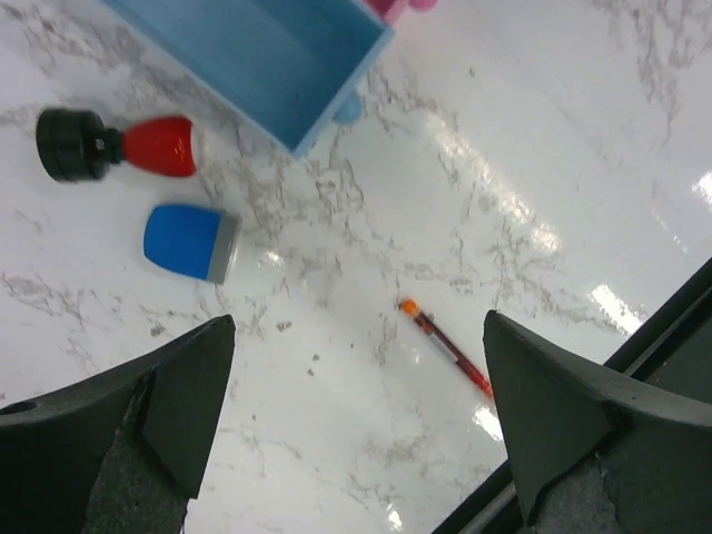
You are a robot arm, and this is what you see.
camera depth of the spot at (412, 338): 0.322 m
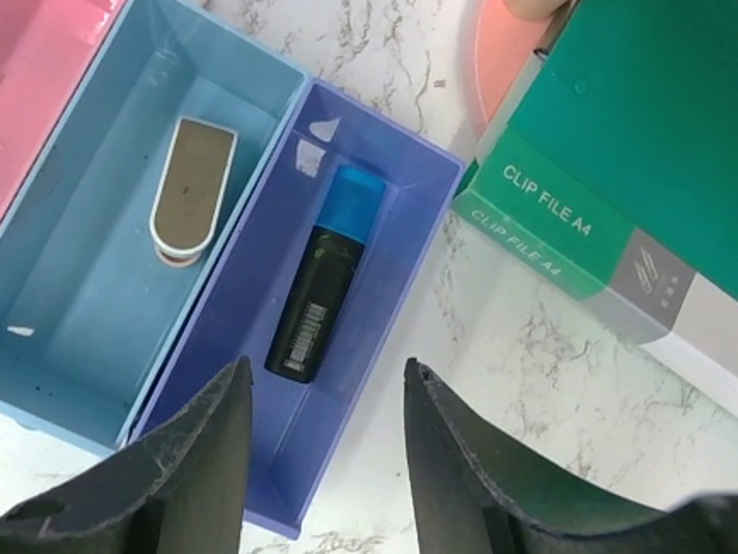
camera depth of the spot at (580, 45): 0.322 m
